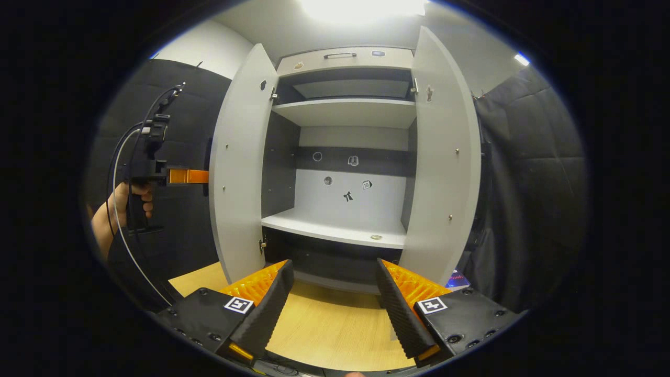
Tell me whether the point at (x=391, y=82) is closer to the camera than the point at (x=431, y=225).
no
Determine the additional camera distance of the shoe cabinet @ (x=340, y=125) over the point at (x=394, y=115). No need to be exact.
about 19 cm
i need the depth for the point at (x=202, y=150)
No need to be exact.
about 64 cm
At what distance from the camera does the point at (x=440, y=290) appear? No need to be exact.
about 8 cm
